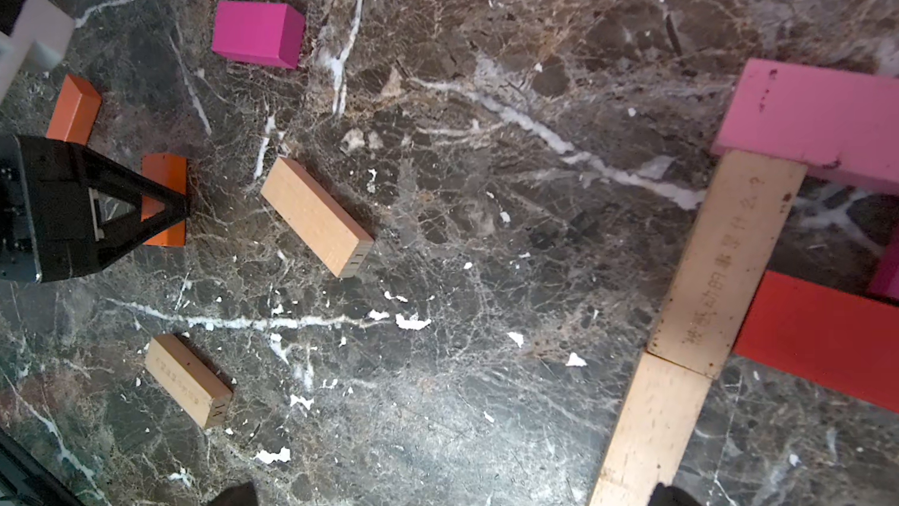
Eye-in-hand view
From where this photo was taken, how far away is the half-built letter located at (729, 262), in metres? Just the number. 0.144
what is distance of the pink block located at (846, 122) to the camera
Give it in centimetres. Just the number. 12.9
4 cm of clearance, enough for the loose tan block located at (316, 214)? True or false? True.
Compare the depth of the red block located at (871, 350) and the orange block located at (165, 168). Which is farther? orange block
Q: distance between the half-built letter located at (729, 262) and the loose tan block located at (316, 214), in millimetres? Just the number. 194
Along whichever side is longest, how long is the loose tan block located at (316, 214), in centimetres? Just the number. 7.6
